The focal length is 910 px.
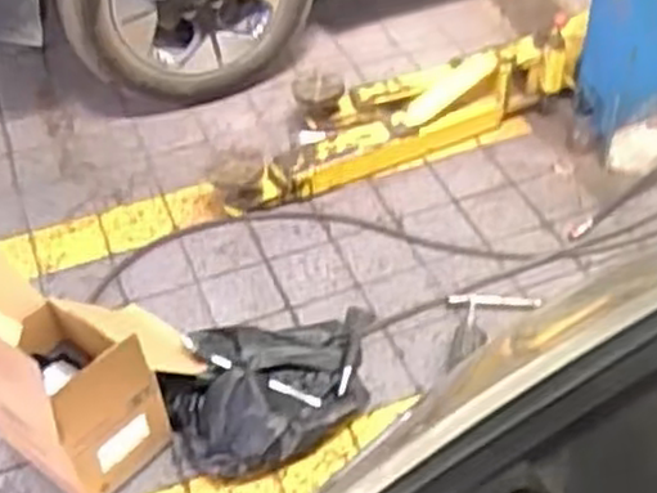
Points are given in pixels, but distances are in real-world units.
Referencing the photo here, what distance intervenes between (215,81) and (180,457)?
1173 millimetres

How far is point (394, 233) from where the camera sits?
2.027 metres

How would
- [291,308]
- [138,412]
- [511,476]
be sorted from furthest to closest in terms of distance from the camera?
[291,308] > [138,412] > [511,476]

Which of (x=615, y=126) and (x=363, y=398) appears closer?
(x=363, y=398)

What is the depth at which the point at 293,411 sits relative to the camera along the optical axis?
1672mm

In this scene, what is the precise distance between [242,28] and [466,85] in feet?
2.013

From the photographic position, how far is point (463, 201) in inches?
82.18

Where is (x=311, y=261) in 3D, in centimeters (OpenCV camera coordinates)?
(-3.5, 3.4, 199.6)

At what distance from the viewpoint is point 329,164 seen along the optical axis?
212.9cm

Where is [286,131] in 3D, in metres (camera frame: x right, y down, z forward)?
(-0.105, -0.288, 2.306)

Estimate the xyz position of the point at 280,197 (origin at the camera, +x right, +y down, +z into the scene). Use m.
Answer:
(-0.107, -0.112, 2.106)

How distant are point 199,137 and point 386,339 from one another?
864 millimetres

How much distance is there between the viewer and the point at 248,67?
243.7 centimetres

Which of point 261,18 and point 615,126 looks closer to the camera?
point 615,126

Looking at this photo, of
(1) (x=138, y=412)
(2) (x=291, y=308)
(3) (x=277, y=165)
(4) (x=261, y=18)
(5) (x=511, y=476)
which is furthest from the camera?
(4) (x=261, y=18)

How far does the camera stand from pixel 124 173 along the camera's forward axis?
2.339m

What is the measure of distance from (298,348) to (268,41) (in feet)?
3.094

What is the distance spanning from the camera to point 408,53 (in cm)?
243.8

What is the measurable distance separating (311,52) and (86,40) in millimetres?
581

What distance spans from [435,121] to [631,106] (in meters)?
0.453

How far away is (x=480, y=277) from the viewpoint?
6.294 feet

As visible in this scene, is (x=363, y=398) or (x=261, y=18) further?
(x=261, y=18)

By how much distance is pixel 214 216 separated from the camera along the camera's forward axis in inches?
83.88
